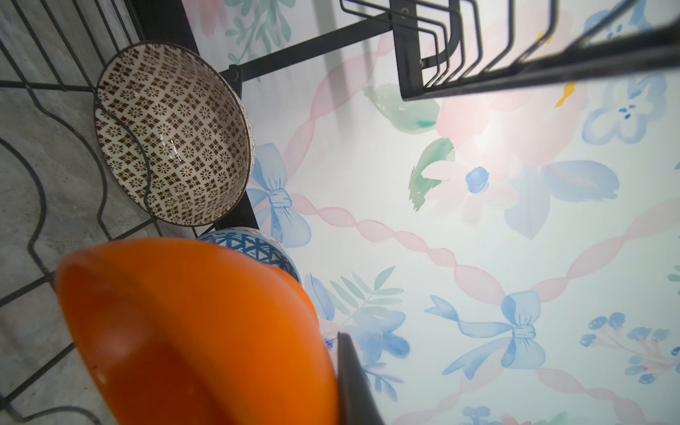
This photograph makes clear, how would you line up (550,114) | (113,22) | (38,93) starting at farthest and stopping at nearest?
1. (550,114)
2. (113,22)
3. (38,93)

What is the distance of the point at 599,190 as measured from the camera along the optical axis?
0.282 meters

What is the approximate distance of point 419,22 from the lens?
0.178 m

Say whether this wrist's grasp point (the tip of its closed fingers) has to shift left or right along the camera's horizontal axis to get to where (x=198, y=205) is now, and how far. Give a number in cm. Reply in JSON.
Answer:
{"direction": "left", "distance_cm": 10.2}

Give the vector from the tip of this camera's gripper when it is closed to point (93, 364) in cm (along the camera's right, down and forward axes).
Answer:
(-9.1, 0.7, 0.1)

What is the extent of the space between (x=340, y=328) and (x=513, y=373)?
28.8cm

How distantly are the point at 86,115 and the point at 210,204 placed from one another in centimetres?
9.9

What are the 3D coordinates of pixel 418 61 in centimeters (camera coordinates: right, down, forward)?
(7.4, -10.9, 18.2)

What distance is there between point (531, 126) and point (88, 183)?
1.363ft

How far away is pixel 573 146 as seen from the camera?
27.0cm

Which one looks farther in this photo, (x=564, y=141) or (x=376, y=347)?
(x=376, y=347)

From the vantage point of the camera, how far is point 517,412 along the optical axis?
41.2cm

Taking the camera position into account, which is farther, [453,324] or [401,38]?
[453,324]

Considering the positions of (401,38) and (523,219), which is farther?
(523,219)

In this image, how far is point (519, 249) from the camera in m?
0.317

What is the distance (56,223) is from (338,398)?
18.6cm

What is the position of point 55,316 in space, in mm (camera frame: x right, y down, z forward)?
(-152, 55, 135)

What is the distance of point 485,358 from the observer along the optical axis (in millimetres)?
384

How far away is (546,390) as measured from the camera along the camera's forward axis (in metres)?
0.389

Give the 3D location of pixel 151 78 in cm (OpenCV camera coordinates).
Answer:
(-12.3, -9.2, 17.2)

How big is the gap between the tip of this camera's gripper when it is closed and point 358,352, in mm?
368

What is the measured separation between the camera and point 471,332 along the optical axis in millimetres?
370

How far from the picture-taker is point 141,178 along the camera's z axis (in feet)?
0.634

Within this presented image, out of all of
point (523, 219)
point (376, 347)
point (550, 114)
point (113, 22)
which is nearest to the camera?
point (113, 22)

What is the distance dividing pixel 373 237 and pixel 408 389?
29.1 cm

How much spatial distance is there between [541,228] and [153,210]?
43.1cm

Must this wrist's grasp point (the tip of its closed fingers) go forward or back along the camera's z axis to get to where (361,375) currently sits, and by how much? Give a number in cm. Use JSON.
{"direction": "back", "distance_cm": 2.5}
